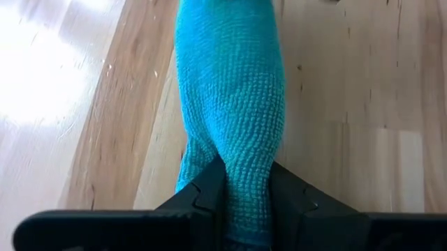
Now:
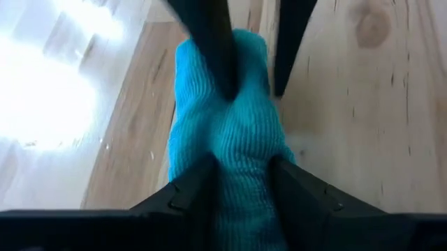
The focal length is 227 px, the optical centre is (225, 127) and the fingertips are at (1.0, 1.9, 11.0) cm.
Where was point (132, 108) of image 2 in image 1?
[134, 30]
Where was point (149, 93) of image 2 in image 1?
[151, 16]
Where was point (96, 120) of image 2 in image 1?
[97, 42]
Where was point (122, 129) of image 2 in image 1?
[124, 51]
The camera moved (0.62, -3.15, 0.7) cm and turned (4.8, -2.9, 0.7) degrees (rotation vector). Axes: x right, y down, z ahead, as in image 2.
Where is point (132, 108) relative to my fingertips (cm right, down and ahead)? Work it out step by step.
Match in image 1: (134, 30)
Lens distortion: small
With the camera's turn undone = (134, 30) rotated by (-4.8, 2.9, -0.7) degrees = (149, 54)
Parallax in y = 54 - 108 = -54 px
Pixels from centre = 54 - 127 = -73 px
Depth = (focal length × move down - pixels from centre × move ahead) / parallax = (227 × (-3.15) - (-73) × 0.7) / (-54) = (-715.05 - (-51.1)) / (-54) = -663.95 / (-54) = 12.3 cm
Right of the camera = (x - centre x) × depth / focal length = (132 - 225) × 12.3 / 227 = -5.0 cm
Down from the camera = (y - centre y) × depth / focal length = (108 - 127) × 12.3 / 227 = -1.0 cm
From the fingertips = (right, down, depth) - fingertips = (-5.0, -1.0, 12.3) - (1.0, 1.9, 11.0) = (-6.0, -2.9, 1.3) cm
Between the fingers? no
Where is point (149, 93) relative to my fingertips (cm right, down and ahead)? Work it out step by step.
Match in image 1: (151, 16)
Lens distortion: small
With the camera's turn undone = (151, 16) rotated by (-4.8, 2.9, -0.7) degrees = (165, 41)
Parallax in y = 41 - 93 = -52 px
Pixels from centre = 41 - 127 = -86 px
Depth = (focal length × move down - pixels from centre × move ahead) / parallax = (227 × (-3.15) - (-86) × 0.7) / (-52) = (-715.05 - (-60.2)) / (-52) = -654.85 / (-52) = 12.6 cm
Right of the camera = (x - centre x) × depth / focal length = (149 - 225) × 12.6 / 227 = -4.2 cm
Down from the camera = (y - centre y) × depth / focal length = (93 - 127) × 12.6 / 227 = -1.9 cm
From the fingertips = (right, down, depth) - fingertips = (-4.2, -1.9, 12.6) - (1.0, 1.9, 11.0) = (-5.2, -3.8, 1.6) cm
Between the fingers? no
